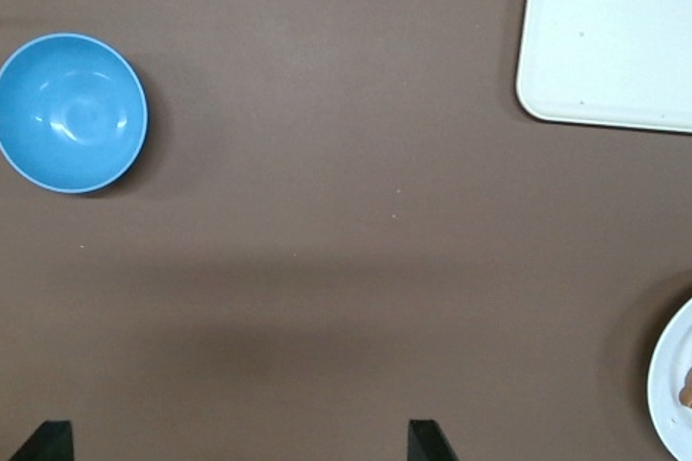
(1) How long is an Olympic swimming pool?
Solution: 50 metres
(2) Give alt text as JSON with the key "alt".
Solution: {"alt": "A brown surface seen from above, with a bowl, a white tray and a white plate near its edges"}
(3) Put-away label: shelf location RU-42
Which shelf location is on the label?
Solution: The label gives shelf location RU-42.
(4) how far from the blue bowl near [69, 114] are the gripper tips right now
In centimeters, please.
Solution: 43.8
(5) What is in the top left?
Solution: A blue bowl
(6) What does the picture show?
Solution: It shows a mostly bare brown surface with a blue bowl, part of a white tray and part of a white plate holding something brown, with two dark gripper tips at the bottom edge.
